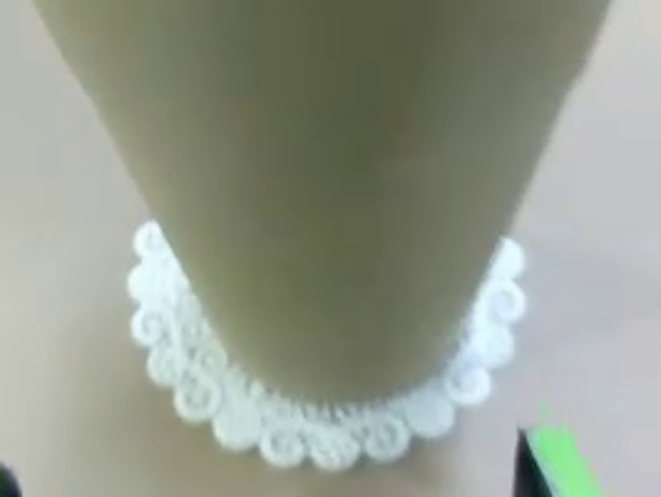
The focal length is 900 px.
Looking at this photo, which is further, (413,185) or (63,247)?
(63,247)

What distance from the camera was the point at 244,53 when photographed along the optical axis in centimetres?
7.9

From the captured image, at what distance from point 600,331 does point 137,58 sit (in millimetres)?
160

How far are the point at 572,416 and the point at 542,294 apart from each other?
0.104ft

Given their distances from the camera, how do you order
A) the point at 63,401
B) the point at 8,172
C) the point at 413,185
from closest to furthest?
the point at 413,185 < the point at 63,401 < the point at 8,172

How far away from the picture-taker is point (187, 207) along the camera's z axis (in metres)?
0.118

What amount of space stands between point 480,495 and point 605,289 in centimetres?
6.0

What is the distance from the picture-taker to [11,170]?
239 mm

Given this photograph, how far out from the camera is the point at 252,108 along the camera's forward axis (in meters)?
0.087

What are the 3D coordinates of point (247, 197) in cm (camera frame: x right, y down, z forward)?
(-1.0, -0.6, 10.6)

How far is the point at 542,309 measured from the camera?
0.218 metres

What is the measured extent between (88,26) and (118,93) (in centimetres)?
1.2

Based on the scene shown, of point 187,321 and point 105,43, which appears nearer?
point 105,43

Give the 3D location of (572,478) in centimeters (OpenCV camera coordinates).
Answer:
(3.5, 3.3, 12.3)

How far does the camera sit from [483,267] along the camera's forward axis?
0.153 meters

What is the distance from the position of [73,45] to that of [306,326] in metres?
0.070

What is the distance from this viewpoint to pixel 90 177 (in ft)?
0.779

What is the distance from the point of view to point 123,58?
3.43 inches

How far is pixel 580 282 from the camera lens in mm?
221

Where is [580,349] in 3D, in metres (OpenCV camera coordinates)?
(0.060, 0.025, 0.213)

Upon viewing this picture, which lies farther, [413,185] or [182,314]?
[182,314]

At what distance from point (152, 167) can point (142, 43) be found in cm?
3.3

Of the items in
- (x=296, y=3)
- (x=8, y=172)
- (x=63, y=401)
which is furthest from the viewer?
(x=8, y=172)
